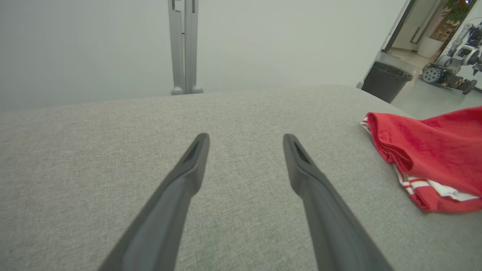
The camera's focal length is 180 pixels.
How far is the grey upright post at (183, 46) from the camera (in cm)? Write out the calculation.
True size ≈ 7.8 cm
Edges: (170, 47), (196, 46)
Apparent size = √((196 − 170)² + (47 − 46)²) = 26 px
Depth = focal length × true size / apparent size = 180 × 7.8 / 26 = 54.0 cm
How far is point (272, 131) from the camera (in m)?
0.278
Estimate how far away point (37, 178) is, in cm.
16.3
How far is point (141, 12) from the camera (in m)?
0.462
